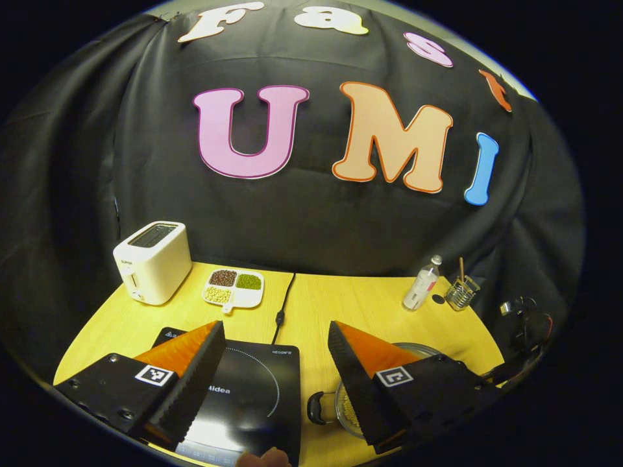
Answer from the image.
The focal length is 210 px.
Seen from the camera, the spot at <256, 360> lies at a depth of 273 millimeters.
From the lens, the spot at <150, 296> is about 341 millimeters away.
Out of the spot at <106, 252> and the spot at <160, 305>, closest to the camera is the spot at <160, 305>.
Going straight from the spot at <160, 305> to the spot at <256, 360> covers 288 millimeters.
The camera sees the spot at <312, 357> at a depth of 344 millimeters.
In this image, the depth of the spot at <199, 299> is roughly 427 millimeters.
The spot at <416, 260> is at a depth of 635 millimeters.
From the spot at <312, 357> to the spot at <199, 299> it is 306 millimeters.
